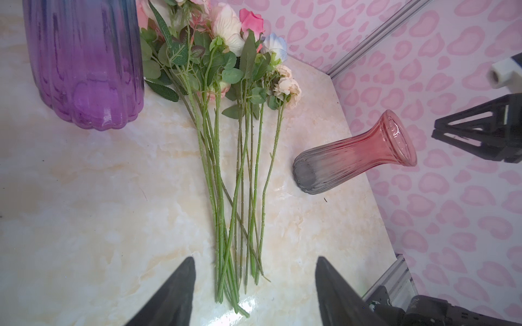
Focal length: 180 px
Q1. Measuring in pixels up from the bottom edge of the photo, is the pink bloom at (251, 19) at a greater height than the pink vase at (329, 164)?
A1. Yes

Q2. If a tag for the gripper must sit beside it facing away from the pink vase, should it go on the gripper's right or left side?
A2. Left

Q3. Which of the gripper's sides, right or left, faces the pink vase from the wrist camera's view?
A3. Right

